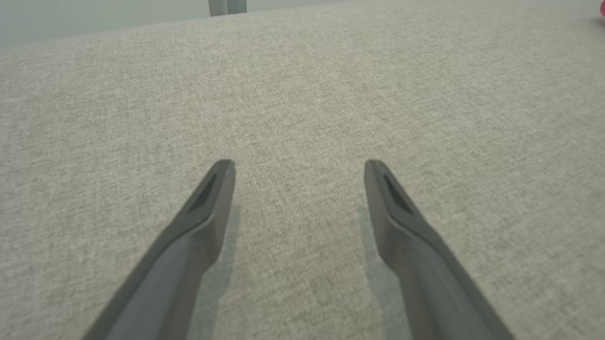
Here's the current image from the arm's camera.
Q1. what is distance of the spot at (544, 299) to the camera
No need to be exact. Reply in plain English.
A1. The depth of the spot at (544, 299) is 99 millimetres.

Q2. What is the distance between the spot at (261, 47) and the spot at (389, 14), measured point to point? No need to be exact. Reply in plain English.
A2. In the real scene, the spot at (261, 47) and the spot at (389, 14) are separated by 130 millimetres, point to point.

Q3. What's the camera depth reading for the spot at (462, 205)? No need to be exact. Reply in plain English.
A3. The depth of the spot at (462, 205) is 120 millimetres.

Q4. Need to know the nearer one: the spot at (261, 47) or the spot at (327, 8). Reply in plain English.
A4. Of the spot at (261, 47) and the spot at (327, 8), the lower depth value goes to the spot at (261, 47).

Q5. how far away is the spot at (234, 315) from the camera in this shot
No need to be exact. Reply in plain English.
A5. The camera is separated from the spot at (234, 315) by 90 millimetres.

